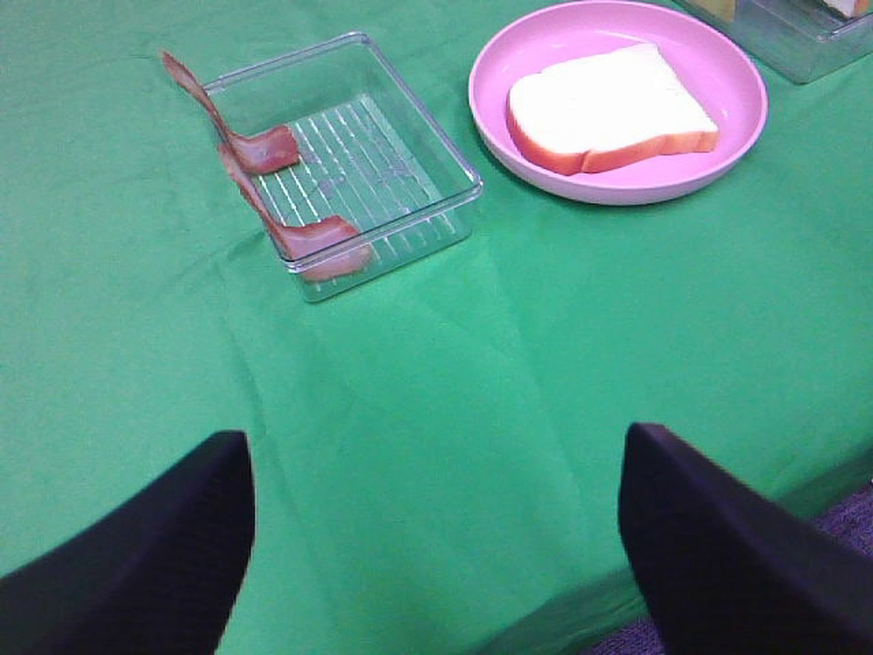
What distance along the pointing axis separates the jaws from the bacon at (x=270, y=150), in metres?
Answer:
0.410 metres
The gripper must shift which way to line up with the bacon at (x=270, y=150), left or right?
Answer:
Left
